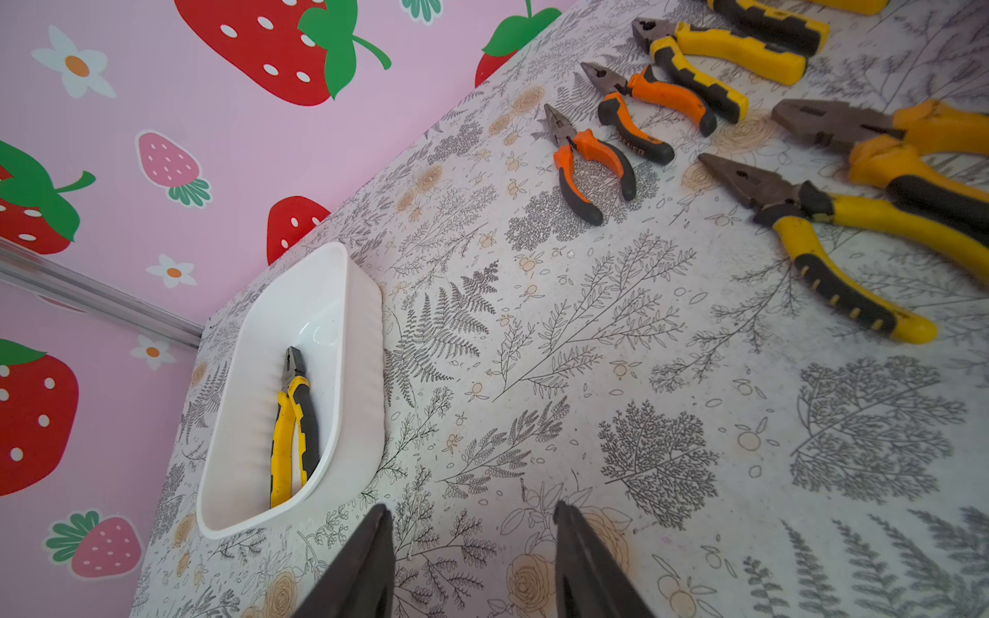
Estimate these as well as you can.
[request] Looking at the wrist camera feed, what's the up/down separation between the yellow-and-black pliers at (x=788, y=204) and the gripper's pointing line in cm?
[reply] I'd say 5.4 cm up.
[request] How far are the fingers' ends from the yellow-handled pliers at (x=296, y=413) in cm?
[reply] 30.0 cm in a straight line.
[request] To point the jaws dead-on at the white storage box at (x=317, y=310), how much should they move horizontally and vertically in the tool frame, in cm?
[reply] The gripper should go 19.6 cm left and 8.7 cm down.
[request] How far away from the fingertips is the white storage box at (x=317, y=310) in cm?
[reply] My estimate: 37.6 cm.
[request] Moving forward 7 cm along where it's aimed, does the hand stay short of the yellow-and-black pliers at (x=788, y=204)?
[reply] Yes
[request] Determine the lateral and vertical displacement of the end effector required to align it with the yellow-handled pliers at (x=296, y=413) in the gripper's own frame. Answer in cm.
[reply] Move 17.9 cm left and 13.7 cm down.
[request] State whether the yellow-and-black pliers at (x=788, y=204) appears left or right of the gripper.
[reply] Should be right.
